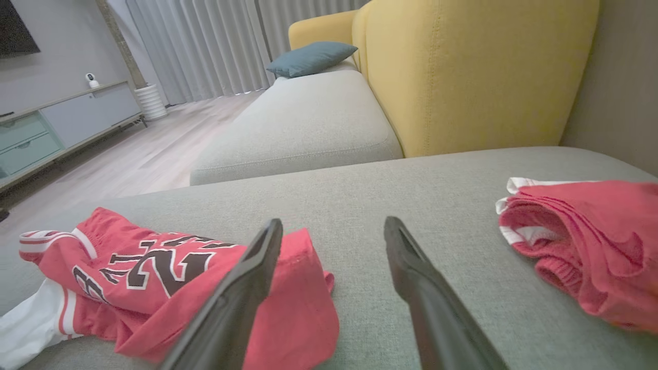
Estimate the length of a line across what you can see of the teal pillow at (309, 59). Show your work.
Physical size ≈ 52.2 cm
Edge pixels: (273, 72), (350, 45)
Size in pixels = √((350 − 273)² + (72 − 45)²) = 82 px
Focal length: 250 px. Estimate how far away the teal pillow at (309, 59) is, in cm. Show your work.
Distance from the camera = focal length × physical size ÷ size in pixels = 250 × 52.2 ÷ 82 = 159.1 cm
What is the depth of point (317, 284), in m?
0.160
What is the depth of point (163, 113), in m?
3.018
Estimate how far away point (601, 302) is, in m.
0.145
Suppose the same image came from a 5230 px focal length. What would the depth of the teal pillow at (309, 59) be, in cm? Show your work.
Distance from the camera = focal length × physical size ÷ size in pixels = 5230 × 52.2 ÷ 82 = 3329.3 cm
